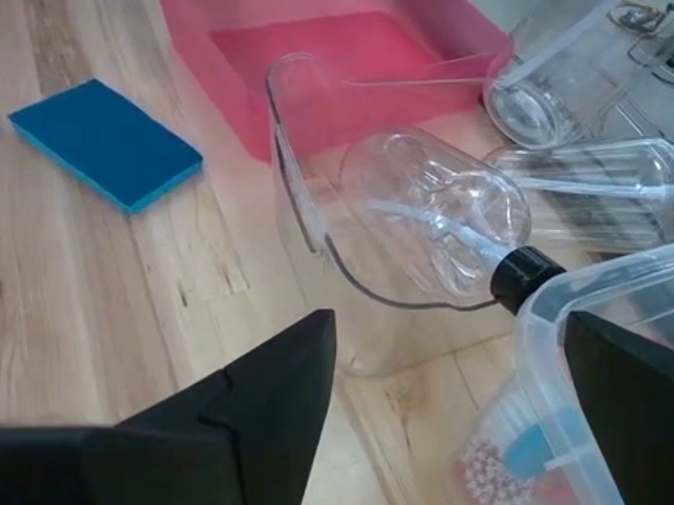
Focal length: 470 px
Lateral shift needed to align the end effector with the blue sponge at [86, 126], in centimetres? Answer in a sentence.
I need to move sideways to line up with the blue sponge at [86, 126], and the move is 22.6 centimetres left.

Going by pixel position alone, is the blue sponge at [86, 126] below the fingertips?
No.

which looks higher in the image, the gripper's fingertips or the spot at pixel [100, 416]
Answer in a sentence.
The gripper's fingertips are higher in the image.

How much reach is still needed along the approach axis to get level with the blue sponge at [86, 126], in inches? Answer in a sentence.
The blue sponge at [86, 126] lies ahead of the gripper tips, along the gripper axis, by 9.0 inches.

